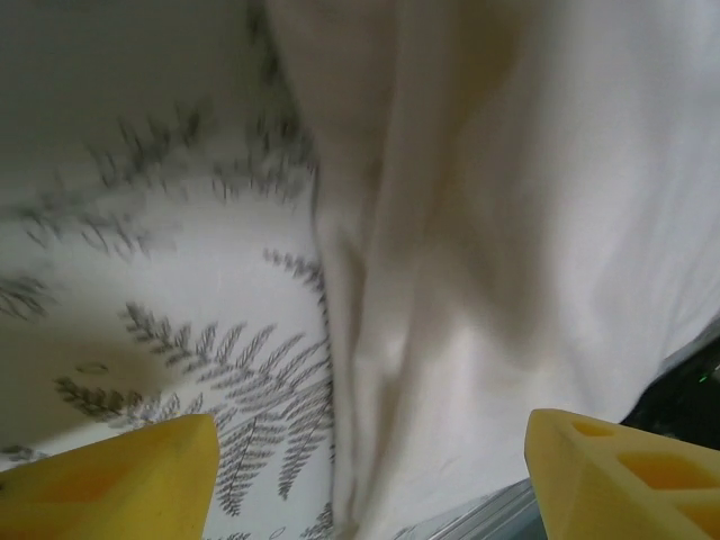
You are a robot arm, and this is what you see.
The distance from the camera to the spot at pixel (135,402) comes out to 0.096 m.
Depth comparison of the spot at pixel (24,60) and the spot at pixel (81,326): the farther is the spot at pixel (81,326).
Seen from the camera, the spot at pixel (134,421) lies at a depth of 0.099 m.
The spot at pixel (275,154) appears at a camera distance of 0.084 m.
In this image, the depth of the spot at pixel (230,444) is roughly 0.121 m.
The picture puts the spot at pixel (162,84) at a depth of 0.067 m.
